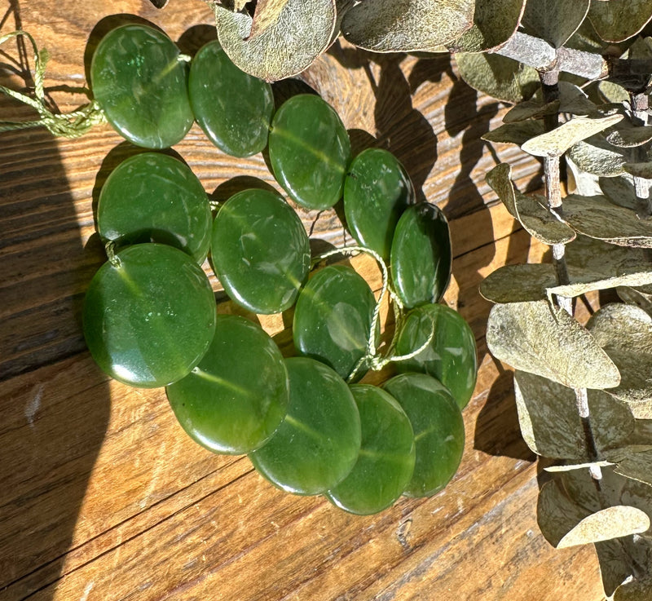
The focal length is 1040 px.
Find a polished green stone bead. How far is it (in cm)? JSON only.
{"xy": [148, 315], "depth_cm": 20.1}
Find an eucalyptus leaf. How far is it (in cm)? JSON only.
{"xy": [548, 345], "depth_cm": 22.5}
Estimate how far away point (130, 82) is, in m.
0.21
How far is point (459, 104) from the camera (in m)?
0.27
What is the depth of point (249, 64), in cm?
19.8
